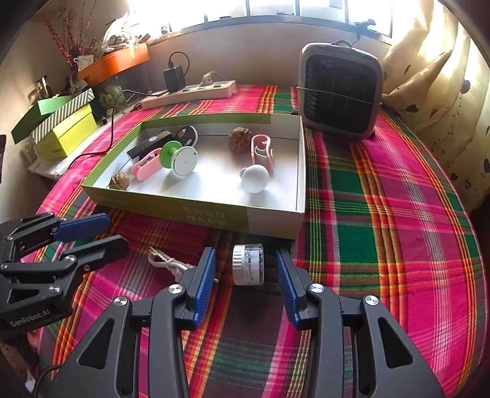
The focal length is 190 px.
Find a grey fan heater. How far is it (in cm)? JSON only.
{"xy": [340, 92], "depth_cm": 18.3}
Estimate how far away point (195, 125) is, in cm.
23.9
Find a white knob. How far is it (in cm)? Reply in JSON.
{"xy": [255, 178], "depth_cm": 16.1}
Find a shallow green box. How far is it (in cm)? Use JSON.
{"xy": [196, 211], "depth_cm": 13.8}
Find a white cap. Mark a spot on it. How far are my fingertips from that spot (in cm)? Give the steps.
Where the fingertips would meet: pixel (244, 257), depth: about 12.9 cm
White cap: pixel (238, 265), depth: about 10.6 cm
Ahead = object depth - fingertip depth = 10.6 - 12.9 = -2.3 cm
Right of the fingertips: about -0.4 cm
Down from the fingertips: about -0.2 cm
Straight-line distance = sqrt(ahead^2 + right^2 + down^2) = sqrt((-2.3)^2 + (-0.4)^2 + (-0.2)^2) = 2.3 cm
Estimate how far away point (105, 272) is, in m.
0.13
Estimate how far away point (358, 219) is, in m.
0.15
